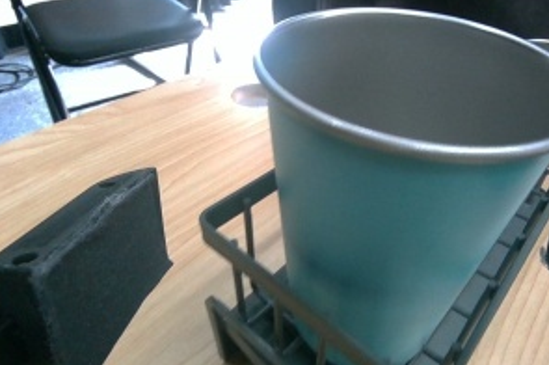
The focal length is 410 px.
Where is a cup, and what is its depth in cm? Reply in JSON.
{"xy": [427, 108], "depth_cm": 15.1}
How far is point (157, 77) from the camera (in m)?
1.723
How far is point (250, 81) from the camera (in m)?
0.436
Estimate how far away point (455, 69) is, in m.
0.142
